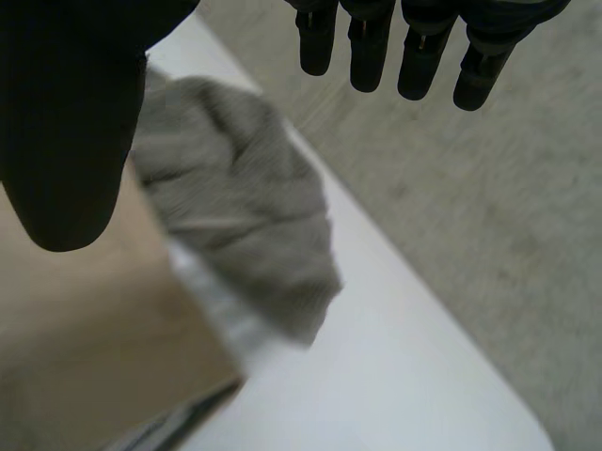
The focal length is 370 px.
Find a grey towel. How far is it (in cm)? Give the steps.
Location: (230, 188)
Opposite edges: (195, 248), (288, 141)
Size in the image = sqrt((288 - 195)**2 + (248 - 141)**2) = 142 px
Actual size ~ 12.8 cm
Depth = focal length * actual size / size in the image = 370 * 12.8 / 142 = 33.4 cm
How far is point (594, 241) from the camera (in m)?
0.50
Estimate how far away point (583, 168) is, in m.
0.49
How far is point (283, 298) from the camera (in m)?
0.29
